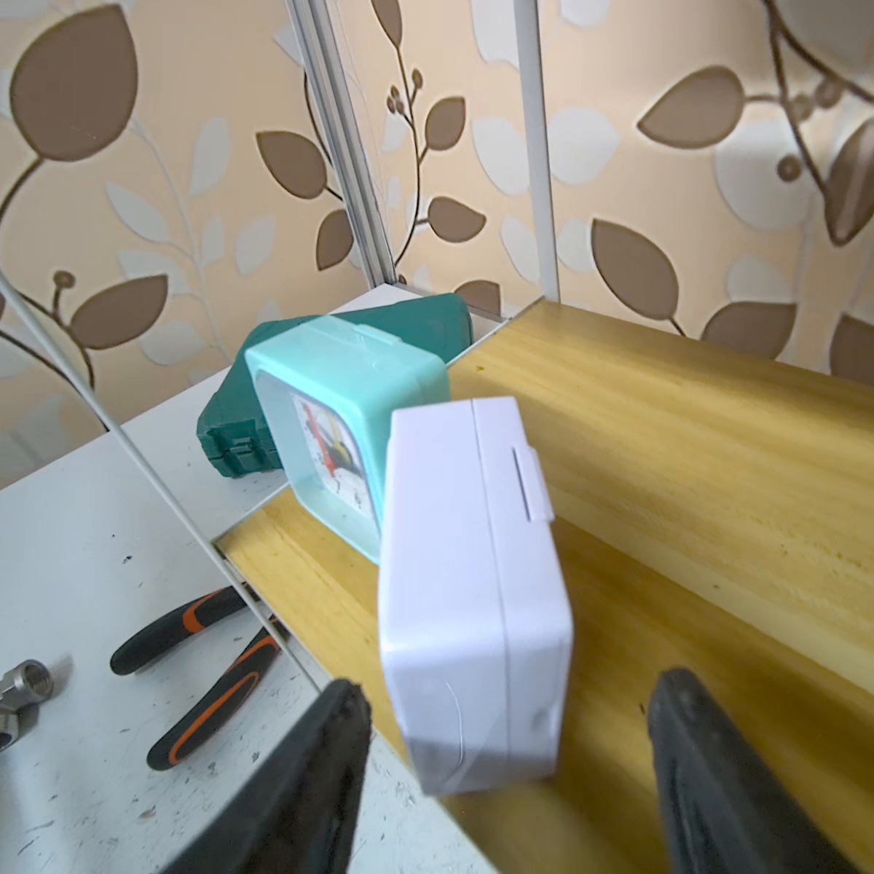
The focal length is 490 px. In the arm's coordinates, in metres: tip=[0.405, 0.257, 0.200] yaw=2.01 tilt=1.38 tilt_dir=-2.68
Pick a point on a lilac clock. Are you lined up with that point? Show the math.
Lilac clock: at (476, 591)
Where the gripper would land if lowered vertically: (504, 707)
Offset right in the picture: about -0.001 m
Offset up in the picture: about 0.006 m
Picture right, in the arm's axes = (cos(yaw), sin(yaw)) = (cos(2.01), sin(2.01)) = (-0.425, 0.905)
Picture up, in the arm's axes = (-sin(yaw), cos(yaw)) = (-0.905, -0.425)
Move = offset right * picture right + offset up * picture up = -0.001 * (-0.425, 0.905) + 0.006 * (-0.905, -0.425) = (-0.005, -0.003) m
Target = tip + move = (0.405, 0.257) + (-0.005, -0.003) = (0.400, 0.254) m
Distance to move = sqrt((-0.005)^2 + (-0.003)^2) = 0.006 m
Lined up (within 0.02 m)? 0.006 < 0.02, so yes
